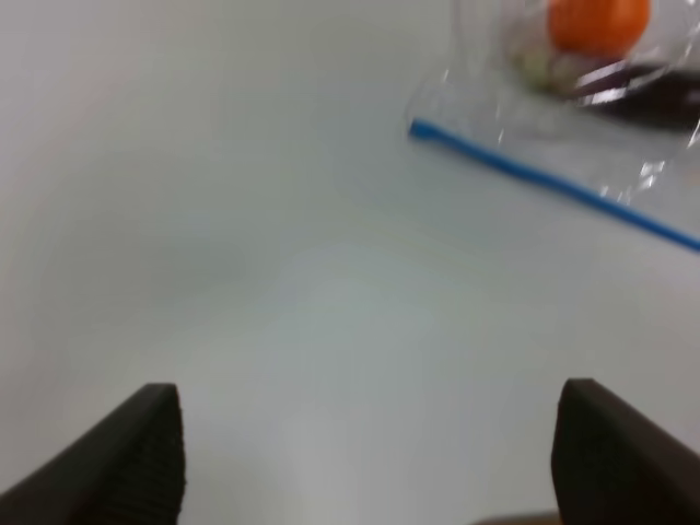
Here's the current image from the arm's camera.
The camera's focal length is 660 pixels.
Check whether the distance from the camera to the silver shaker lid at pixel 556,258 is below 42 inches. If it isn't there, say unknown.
unknown
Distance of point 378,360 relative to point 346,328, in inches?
About 1.1 inches.
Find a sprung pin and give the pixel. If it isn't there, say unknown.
unknown
